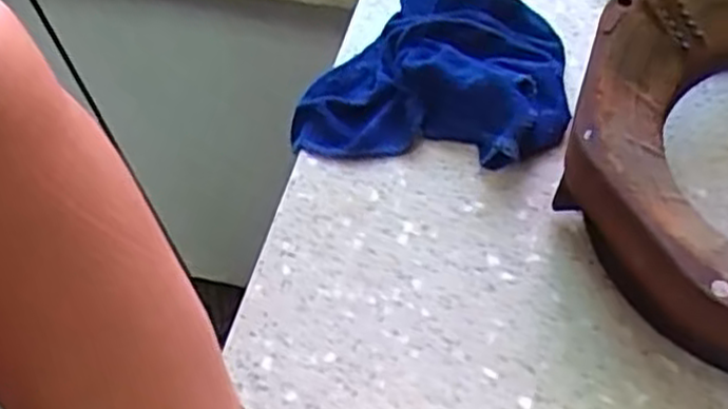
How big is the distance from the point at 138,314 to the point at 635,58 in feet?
0.886

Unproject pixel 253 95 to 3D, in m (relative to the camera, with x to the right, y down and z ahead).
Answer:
(-0.101, -0.101, 0.756)

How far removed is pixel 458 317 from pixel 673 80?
166 millimetres

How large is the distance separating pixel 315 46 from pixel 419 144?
208mm

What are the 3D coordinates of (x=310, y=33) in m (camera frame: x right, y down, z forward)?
(-0.041, -0.134, 0.638)

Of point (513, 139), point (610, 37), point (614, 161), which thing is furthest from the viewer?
point (513, 139)

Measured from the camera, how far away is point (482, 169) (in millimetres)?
461

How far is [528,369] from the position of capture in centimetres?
39.9

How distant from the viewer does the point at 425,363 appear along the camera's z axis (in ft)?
1.338

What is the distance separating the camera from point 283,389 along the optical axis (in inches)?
16.12

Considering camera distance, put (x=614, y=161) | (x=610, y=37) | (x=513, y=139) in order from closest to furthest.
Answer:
(x=614, y=161) → (x=610, y=37) → (x=513, y=139)

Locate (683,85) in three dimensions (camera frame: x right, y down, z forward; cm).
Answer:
(17.2, -6.4, 42.7)

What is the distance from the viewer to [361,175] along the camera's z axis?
470 mm

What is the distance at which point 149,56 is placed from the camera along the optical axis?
2.664 feet

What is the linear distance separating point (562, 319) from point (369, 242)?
4.39 inches

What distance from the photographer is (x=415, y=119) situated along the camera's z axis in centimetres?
47.2

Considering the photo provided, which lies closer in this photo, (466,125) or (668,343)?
(668,343)

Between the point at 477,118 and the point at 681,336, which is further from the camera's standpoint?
the point at 477,118

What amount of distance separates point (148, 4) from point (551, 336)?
53.2cm

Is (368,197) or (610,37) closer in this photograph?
(610,37)

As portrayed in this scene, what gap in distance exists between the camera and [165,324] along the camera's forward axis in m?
0.273

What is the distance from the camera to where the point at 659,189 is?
0.366m

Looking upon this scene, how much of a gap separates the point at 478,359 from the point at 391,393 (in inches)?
1.82
